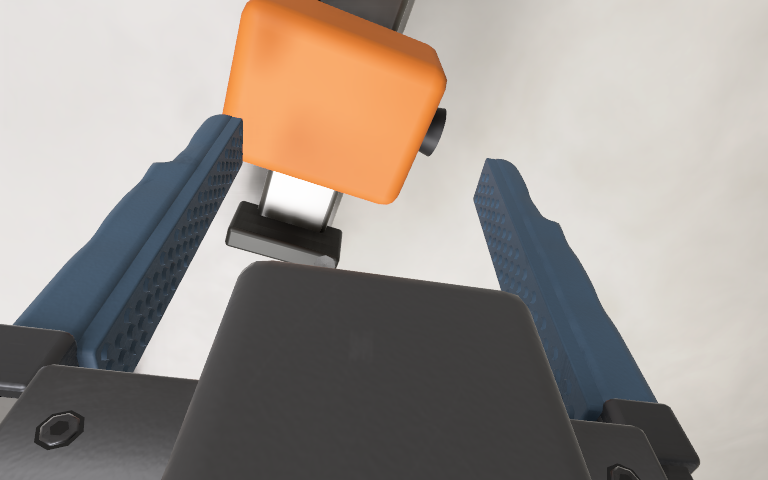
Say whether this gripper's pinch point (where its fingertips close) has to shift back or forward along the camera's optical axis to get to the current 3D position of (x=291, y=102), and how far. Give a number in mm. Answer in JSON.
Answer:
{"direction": "forward", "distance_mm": 30}

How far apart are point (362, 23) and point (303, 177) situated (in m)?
0.071

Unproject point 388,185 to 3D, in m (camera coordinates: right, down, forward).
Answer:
(0.002, -0.024, 0.218)

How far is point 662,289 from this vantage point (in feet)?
4.638

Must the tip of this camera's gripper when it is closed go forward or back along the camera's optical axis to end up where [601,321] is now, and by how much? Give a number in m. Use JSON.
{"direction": "back", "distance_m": 0.064}

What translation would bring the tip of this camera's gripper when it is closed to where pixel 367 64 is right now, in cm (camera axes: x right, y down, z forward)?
(0.0, -4.1, 2.2)

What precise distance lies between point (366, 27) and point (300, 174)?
0.068 metres

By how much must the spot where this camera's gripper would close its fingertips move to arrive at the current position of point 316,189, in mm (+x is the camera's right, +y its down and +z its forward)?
(-35, -4, 132)

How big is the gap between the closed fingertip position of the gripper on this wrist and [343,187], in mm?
54

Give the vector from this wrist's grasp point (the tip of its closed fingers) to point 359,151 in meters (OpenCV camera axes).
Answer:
(-0.004, -0.011, 0.043)

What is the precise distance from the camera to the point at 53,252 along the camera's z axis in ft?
1.180

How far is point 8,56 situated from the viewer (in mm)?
281

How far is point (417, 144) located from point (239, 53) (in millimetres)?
80

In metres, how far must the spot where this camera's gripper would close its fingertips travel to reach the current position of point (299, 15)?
0.065

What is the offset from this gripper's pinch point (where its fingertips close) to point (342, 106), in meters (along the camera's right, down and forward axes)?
(-0.010, -0.027, 0.031)

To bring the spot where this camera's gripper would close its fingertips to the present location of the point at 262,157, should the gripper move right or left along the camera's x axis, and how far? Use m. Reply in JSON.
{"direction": "left", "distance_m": 0.046}

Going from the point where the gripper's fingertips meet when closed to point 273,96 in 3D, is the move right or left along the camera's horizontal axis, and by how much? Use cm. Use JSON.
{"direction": "left", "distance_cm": 3.7}

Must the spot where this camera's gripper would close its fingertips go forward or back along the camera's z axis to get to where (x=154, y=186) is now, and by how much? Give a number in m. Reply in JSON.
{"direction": "back", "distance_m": 0.051}

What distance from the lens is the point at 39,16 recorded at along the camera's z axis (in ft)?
0.883

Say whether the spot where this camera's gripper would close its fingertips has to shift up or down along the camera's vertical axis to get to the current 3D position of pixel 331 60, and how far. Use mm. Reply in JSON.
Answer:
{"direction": "up", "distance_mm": 42}
